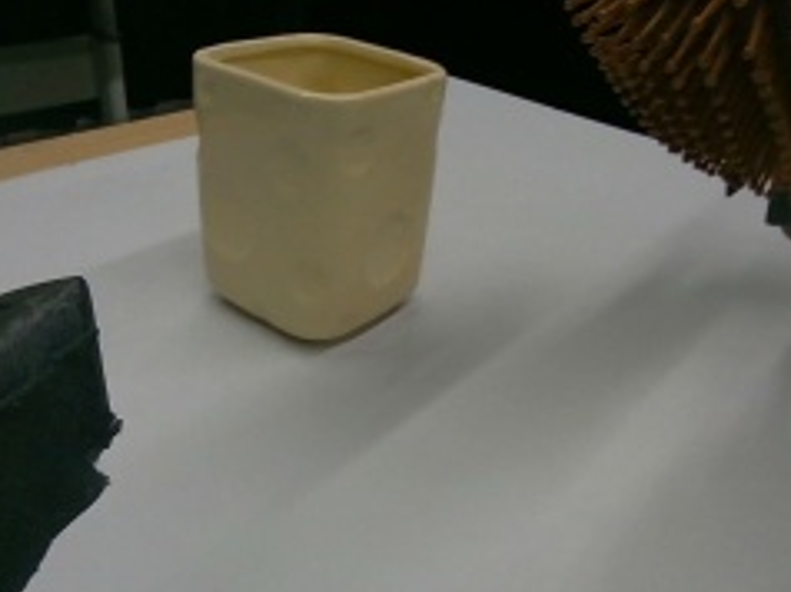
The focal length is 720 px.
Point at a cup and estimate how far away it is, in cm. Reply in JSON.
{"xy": [317, 104], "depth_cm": 24.7}
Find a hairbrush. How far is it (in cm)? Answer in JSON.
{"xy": [726, 21], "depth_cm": 17.2}
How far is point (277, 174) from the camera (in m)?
0.269
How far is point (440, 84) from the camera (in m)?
0.288
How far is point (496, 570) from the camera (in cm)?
22.5
